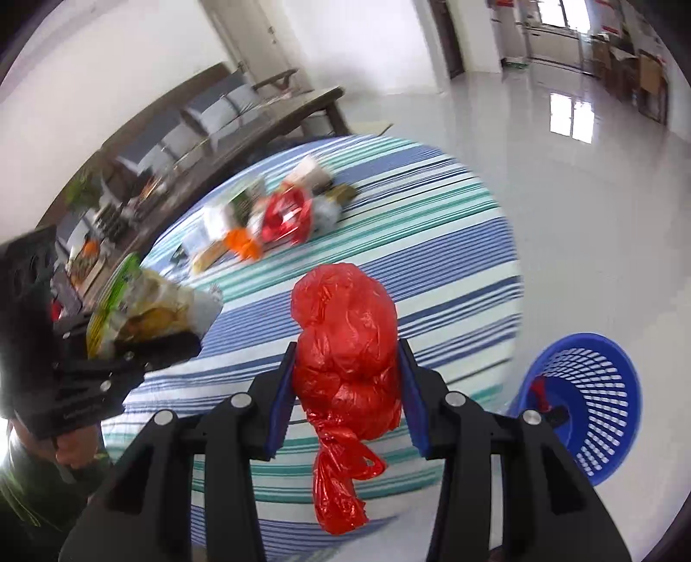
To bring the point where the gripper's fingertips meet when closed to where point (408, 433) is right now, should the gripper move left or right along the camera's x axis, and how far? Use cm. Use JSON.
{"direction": "right", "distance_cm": 4.0}

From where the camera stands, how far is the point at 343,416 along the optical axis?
9.6cm

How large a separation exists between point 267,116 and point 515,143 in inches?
49.86

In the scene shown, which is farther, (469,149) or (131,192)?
(469,149)

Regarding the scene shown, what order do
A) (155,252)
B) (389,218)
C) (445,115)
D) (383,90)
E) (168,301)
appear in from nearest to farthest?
(168,301)
(389,218)
(155,252)
(445,115)
(383,90)

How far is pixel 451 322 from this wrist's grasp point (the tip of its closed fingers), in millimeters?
96

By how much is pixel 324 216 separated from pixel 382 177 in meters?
0.117

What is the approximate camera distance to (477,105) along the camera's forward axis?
150.8 centimetres

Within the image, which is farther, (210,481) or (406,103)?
(406,103)

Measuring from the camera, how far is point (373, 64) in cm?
187.1

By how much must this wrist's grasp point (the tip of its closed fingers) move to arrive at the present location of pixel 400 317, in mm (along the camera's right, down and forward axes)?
(42, -12, 74)

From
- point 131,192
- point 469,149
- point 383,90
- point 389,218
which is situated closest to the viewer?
point 389,218

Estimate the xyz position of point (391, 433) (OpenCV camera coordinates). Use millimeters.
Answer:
(31, 96, 153)

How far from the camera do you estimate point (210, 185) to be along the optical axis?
56.9cm

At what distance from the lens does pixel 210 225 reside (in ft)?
0.996

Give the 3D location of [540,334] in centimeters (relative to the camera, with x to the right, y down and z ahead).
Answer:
(51.3, 12.5, 55.0)

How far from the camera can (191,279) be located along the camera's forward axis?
0.344 m

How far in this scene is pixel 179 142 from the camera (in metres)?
1.481

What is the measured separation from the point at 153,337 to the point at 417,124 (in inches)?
72.76

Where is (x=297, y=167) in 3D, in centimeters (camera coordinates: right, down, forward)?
(-6.1, -15.3, 31.4)

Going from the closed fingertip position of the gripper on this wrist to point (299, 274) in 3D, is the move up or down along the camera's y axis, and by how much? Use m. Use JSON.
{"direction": "up", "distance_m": 0.049}

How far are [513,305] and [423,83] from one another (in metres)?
2.542

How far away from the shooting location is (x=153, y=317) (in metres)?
0.121

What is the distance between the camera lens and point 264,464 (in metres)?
0.161

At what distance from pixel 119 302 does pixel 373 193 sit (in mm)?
290

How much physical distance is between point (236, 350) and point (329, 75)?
10.046 ft

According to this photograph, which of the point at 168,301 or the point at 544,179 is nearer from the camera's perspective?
the point at 168,301
